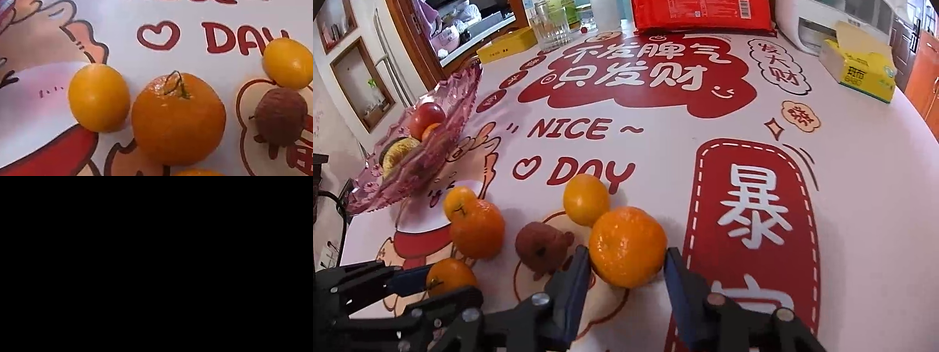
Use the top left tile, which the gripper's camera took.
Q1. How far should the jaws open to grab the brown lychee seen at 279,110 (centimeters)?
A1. Around 2.8 centimeters.

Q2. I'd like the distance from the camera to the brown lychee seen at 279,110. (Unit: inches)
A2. Around 5.7 inches.

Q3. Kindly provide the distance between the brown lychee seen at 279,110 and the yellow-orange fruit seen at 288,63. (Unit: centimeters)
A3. Around 4.0 centimeters.

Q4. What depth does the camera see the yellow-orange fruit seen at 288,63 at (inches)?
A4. Around 6.6 inches.

